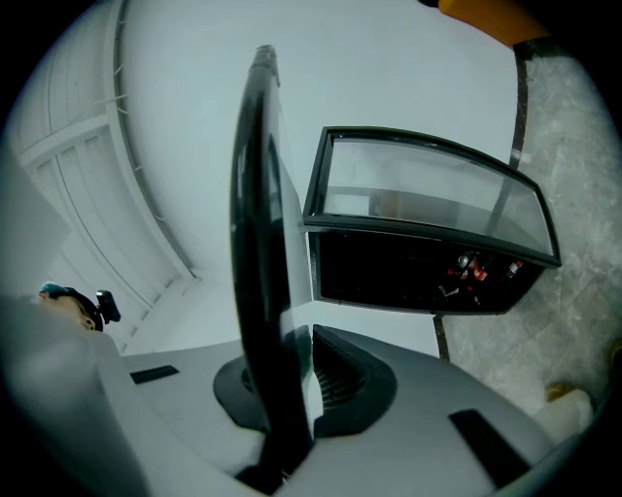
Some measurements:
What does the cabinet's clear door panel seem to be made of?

Glass or clear plastic

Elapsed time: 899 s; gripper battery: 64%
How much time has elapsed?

The elapsed time is 899 s.

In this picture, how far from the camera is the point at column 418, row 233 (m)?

0.267 m

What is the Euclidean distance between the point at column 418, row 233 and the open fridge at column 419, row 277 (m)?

0.472 m

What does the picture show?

A fisheye view, tilted sideways, shows a black-framed cabinet with its clear door open, in a room with white walls and a grey floor.

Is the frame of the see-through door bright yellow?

No, the frame of the see-through door is black.

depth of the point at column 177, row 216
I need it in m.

1.060 m

